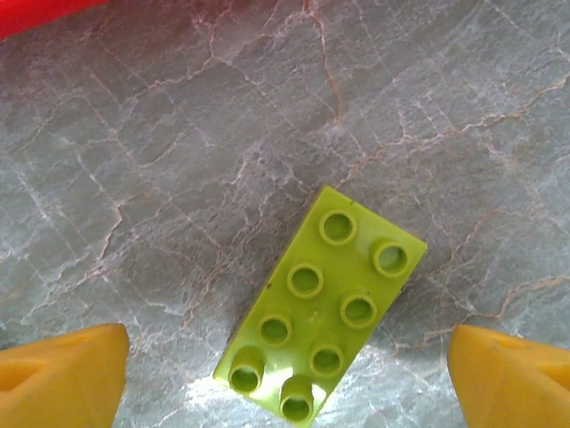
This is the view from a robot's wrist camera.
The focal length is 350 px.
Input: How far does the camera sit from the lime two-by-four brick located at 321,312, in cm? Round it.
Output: 10 cm
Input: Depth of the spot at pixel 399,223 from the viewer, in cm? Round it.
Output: 11 cm
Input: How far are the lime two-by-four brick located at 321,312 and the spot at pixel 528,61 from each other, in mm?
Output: 95 mm
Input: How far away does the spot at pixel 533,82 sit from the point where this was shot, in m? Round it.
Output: 0.10 m
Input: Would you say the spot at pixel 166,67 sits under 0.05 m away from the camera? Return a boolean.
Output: false
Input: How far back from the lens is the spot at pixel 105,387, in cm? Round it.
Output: 8 cm
